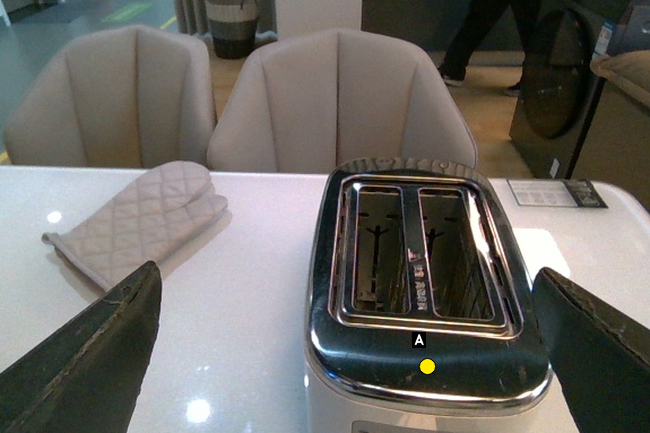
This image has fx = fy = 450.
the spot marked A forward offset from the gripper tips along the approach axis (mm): 92
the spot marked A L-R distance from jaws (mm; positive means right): +59
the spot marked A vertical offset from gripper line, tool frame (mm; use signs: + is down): +150
